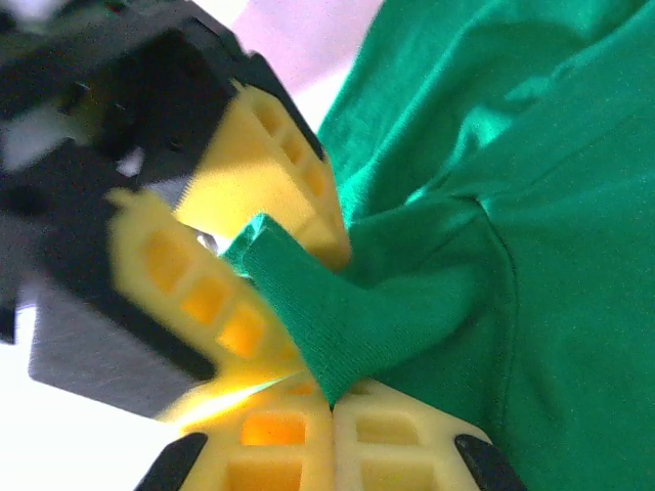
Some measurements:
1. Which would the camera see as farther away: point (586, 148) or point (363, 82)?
Point (363, 82).
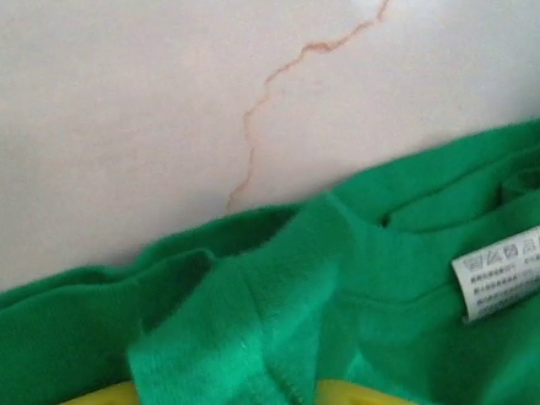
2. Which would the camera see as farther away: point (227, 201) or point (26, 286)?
Point (227, 201).
